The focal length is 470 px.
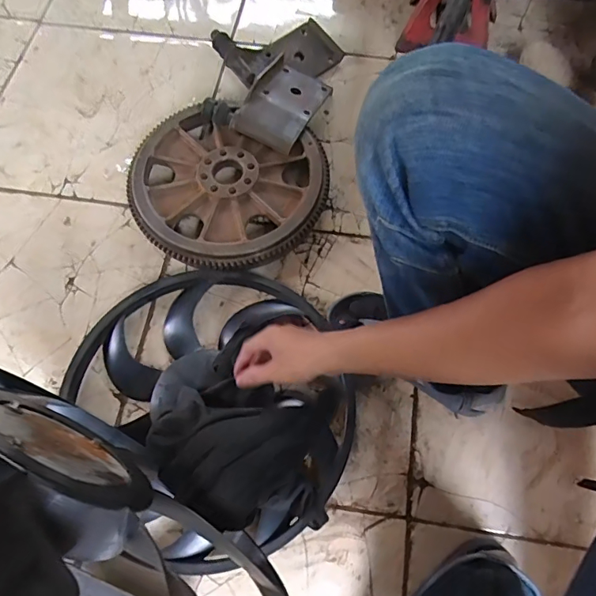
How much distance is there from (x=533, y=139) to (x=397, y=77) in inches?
3.64

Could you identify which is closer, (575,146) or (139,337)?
(575,146)

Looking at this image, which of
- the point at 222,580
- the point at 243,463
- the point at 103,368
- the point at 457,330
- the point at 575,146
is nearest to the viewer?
the point at 575,146

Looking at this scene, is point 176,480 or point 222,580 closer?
point 176,480

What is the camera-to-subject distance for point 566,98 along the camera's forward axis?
0.294 metres

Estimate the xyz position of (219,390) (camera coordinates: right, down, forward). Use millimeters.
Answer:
(-101, 119, 600)

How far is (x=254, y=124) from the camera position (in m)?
0.763

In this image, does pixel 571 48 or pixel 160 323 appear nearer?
pixel 160 323

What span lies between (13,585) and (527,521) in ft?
1.915

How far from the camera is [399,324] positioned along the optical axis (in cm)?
40.6

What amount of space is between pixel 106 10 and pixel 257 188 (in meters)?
0.557

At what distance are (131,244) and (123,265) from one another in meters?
0.038

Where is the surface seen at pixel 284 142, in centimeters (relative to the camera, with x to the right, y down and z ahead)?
(-2.1, -25.2, 75.8)

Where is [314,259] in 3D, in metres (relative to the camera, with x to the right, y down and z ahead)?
(0.026, -0.061, 0.743)

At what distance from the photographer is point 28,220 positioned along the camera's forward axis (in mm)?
768

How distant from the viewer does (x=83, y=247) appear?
75.1cm

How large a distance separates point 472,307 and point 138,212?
0.543 metres

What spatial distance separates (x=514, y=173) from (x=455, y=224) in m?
0.048

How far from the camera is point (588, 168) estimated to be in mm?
294

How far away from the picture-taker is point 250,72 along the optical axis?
0.831 meters

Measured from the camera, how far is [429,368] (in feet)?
1.282

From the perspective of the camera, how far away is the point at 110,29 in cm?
93.1

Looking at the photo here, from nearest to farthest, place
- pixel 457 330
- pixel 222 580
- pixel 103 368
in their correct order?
pixel 457 330, pixel 222 580, pixel 103 368
